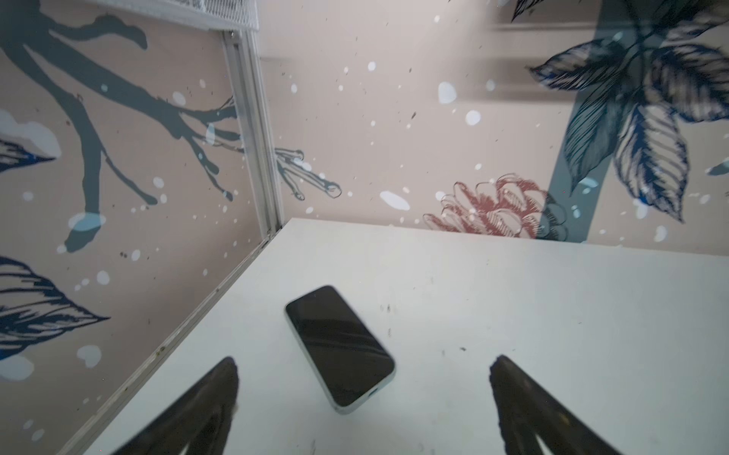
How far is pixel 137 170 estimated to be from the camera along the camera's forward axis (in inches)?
12.12

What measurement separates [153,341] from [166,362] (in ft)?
0.286

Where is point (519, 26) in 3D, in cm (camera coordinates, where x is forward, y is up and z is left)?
(38.6, 27.5, -23.6)

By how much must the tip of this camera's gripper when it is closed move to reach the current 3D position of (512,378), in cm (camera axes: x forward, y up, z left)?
(-1.3, 0.5, -4.8)

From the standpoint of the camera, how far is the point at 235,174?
473 mm

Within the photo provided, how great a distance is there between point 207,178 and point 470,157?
0.452 m

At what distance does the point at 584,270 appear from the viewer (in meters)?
0.410

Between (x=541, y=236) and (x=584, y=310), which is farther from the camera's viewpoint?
(x=541, y=236)

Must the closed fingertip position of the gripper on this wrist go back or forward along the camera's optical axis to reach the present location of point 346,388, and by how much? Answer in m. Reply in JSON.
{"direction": "forward", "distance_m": 0.149}

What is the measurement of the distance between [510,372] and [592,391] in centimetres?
26.8

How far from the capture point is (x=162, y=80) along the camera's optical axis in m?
0.328

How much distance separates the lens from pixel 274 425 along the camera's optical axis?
0.743 ft

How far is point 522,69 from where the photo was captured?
0.406m

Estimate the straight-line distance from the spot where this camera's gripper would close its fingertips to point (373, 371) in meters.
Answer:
0.187

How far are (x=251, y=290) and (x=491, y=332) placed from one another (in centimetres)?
32.3

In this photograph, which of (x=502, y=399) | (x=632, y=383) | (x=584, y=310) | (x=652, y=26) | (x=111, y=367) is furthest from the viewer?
(x=652, y=26)

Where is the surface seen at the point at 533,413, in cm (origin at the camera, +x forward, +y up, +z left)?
(7.1, -5.0, -4.7)

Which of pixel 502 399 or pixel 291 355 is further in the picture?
pixel 291 355

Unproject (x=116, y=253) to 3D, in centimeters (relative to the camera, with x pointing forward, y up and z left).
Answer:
(29.0, -3.4, 28.0)

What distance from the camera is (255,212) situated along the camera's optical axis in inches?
21.08

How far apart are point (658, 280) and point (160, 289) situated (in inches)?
28.36

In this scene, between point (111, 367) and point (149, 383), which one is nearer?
point (149, 383)

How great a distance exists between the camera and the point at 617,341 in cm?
29.9

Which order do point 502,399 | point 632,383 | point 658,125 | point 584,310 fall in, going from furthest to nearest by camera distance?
point 658,125
point 584,310
point 632,383
point 502,399

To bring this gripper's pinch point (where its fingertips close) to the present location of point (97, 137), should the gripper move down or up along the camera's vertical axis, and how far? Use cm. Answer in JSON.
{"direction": "up", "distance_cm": 13.3}

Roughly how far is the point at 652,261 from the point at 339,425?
55.6 cm

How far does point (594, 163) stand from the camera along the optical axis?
1.445 feet
